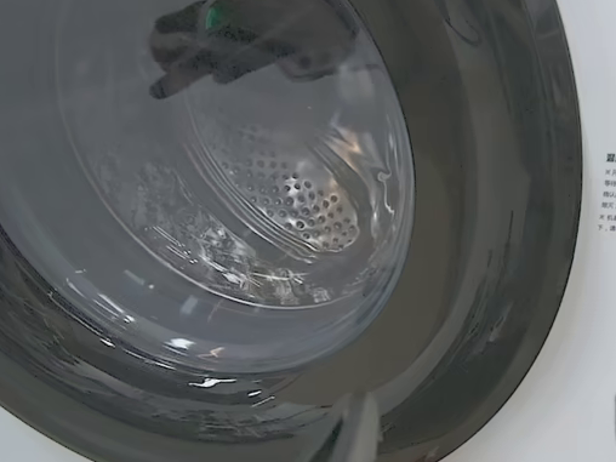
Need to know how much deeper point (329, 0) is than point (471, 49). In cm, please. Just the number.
5.7

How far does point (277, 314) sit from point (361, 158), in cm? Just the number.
13.2

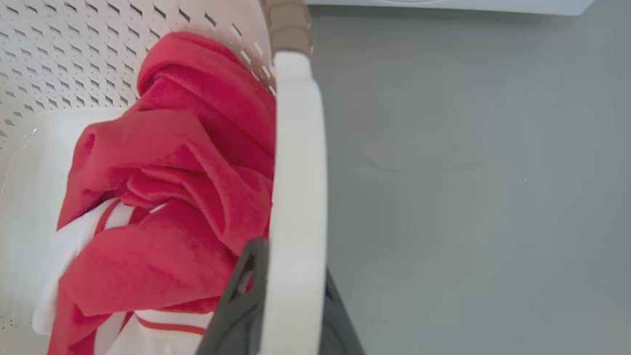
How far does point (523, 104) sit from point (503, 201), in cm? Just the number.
6.0

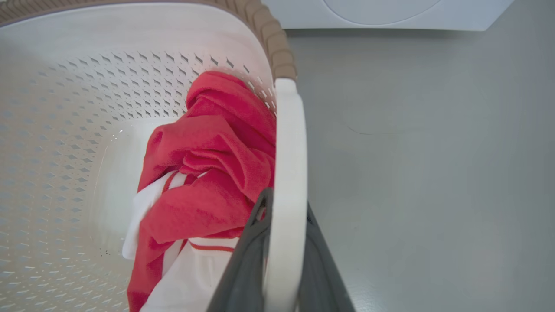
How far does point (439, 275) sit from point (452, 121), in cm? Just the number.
14.5

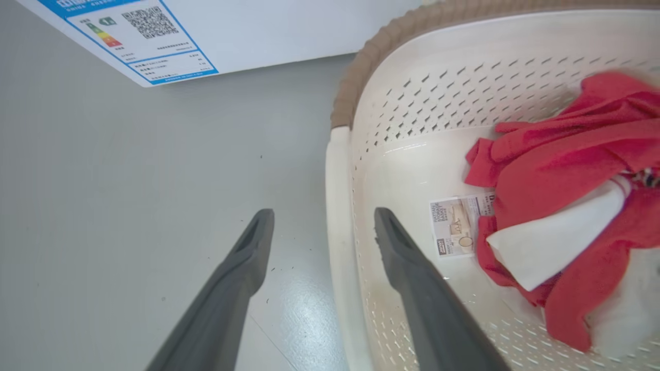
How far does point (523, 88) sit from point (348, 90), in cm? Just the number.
16.3

